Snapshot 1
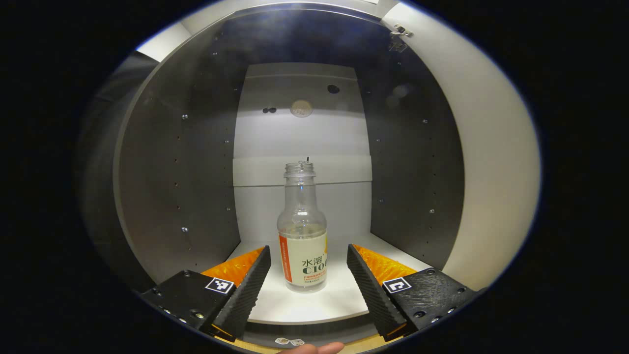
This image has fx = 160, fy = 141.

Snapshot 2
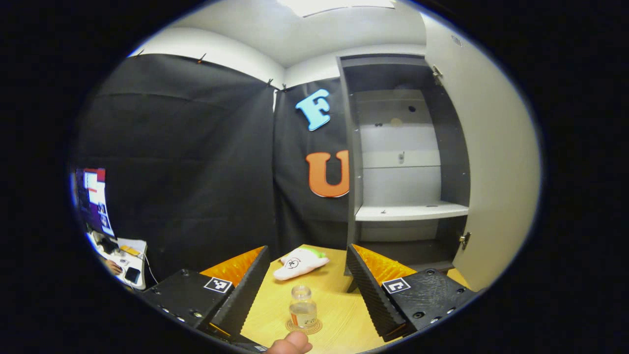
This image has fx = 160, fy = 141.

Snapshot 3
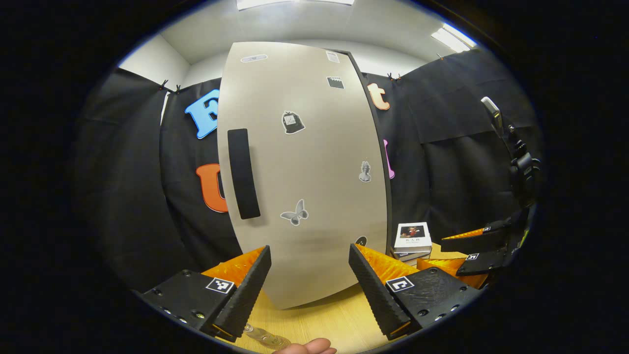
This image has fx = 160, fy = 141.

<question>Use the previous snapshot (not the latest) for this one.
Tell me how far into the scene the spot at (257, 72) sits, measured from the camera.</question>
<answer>About 1.224 m.</answer>
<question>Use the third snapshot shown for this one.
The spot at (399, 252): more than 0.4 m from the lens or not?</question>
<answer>yes</answer>
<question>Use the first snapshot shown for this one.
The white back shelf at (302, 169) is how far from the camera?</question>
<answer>0.183 m from the camera.</answer>
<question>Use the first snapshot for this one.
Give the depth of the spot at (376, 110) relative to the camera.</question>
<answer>Close to 0.333 m.</answer>
